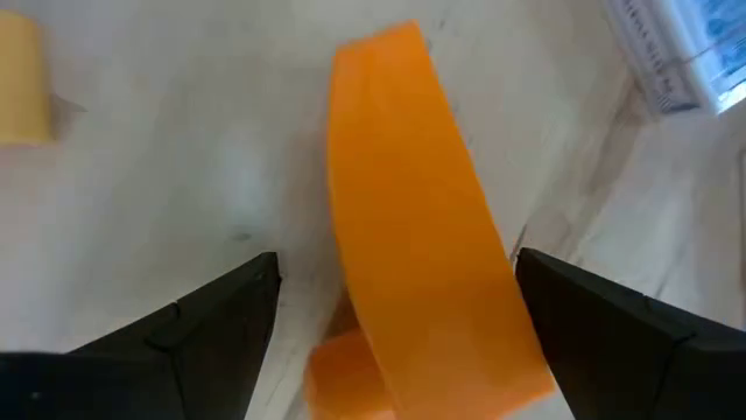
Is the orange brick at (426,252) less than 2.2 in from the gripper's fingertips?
Yes.
